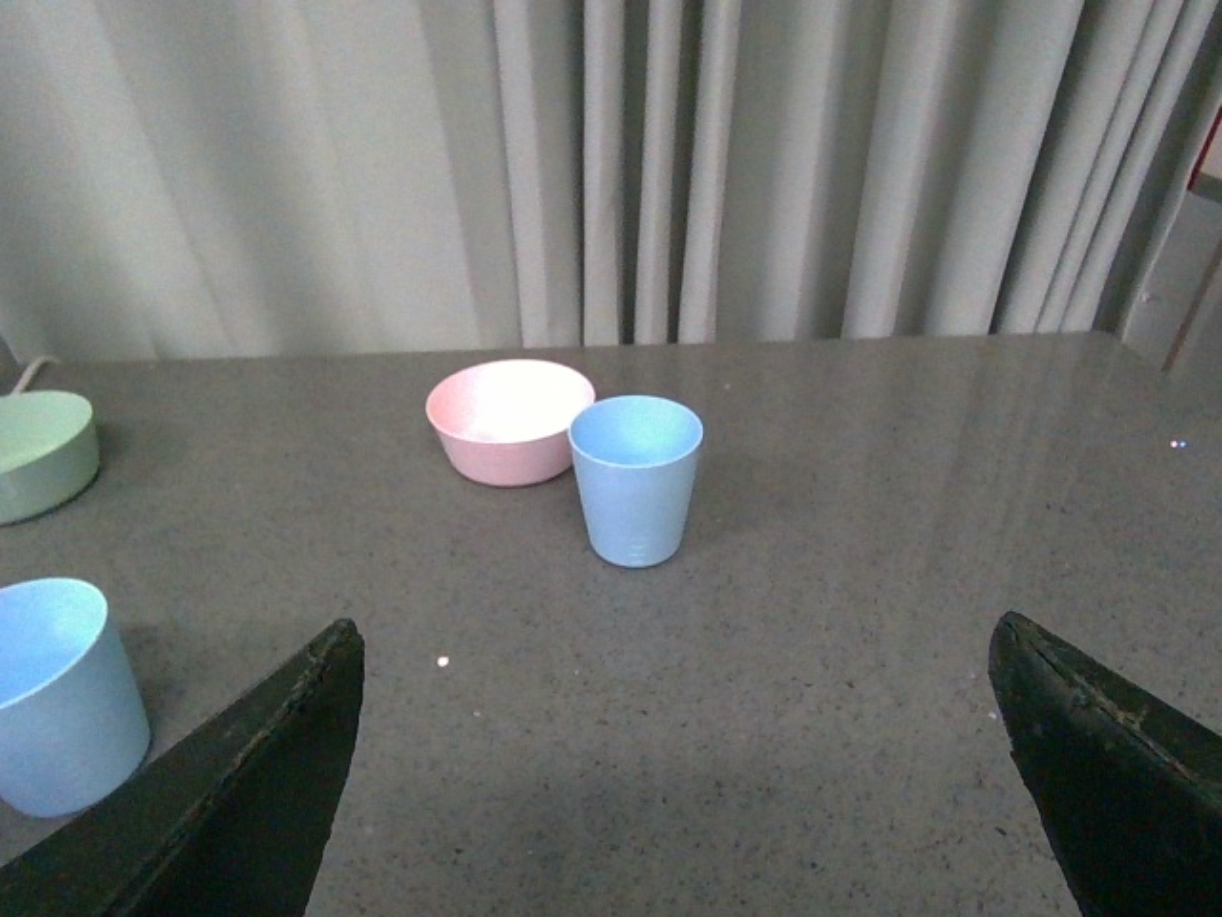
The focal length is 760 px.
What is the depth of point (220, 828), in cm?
6.8
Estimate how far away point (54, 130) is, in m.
0.604
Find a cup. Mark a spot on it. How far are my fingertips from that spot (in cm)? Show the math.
Where the fingertips would meet: at (671, 638), depth ~ 10.0 cm
Cup: at (634, 444), depth ~ 46.9 cm
Ahead = object depth - fingertip depth = 46.9 - 10.0 = 36.9 cm
Right of the fingertips ~ 0.6 cm
Down from the fingertips ~ -3.7 cm
Distance = sqrt(ahead**2 + right**2 + down**2) = sqrt(36.9**2 + 0.6**2 + (-3.7)**2) = 37.1 cm
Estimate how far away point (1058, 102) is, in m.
0.608
